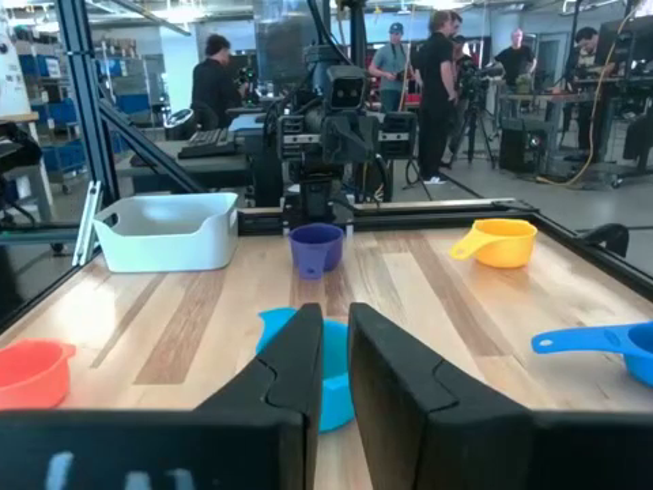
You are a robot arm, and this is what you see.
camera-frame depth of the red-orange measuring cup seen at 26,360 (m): 0.386
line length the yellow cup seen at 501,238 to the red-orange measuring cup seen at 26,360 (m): 0.551
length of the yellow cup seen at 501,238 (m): 0.104
